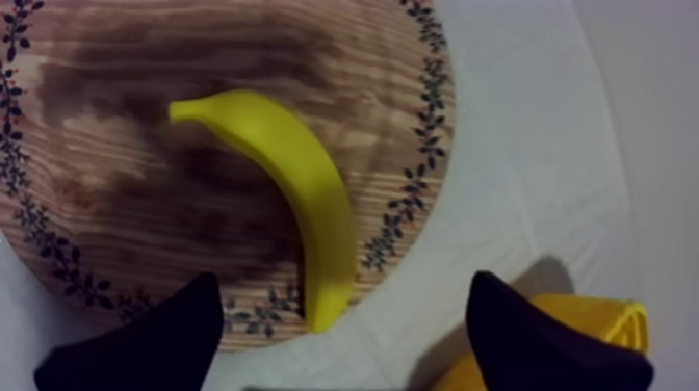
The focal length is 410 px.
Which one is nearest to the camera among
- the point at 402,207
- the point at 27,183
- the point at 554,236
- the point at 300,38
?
the point at 27,183

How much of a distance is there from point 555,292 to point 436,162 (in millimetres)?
210

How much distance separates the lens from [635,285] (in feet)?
1.51

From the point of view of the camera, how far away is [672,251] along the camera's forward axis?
409 millimetres

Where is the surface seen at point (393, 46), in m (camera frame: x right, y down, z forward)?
(0.021, -0.098, 0.251)

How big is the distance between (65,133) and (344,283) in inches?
6.80

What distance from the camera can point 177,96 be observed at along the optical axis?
19.9 cm

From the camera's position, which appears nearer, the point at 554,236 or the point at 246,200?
the point at 246,200

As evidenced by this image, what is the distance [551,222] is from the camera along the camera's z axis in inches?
13.72

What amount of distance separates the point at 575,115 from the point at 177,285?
1.225ft

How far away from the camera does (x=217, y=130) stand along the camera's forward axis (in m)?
0.20

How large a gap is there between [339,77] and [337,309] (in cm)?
13.7

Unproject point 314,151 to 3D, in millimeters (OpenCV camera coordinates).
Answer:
(-23, -23, 201)

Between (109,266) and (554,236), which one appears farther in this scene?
(554,236)

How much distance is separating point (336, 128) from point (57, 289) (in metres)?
0.19

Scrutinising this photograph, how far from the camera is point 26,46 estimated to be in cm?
15.0

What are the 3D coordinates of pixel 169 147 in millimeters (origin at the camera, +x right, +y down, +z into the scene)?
(-103, -27, 199)

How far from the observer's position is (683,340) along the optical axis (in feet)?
1.43

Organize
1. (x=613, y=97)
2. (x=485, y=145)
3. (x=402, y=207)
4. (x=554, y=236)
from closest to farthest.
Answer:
1. (x=402, y=207)
2. (x=485, y=145)
3. (x=554, y=236)
4. (x=613, y=97)

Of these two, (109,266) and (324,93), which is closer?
(109,266)

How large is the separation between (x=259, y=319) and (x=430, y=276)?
0.416 feet

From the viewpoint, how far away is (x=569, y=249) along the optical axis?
36.7cm

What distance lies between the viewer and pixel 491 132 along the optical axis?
0.30 metres
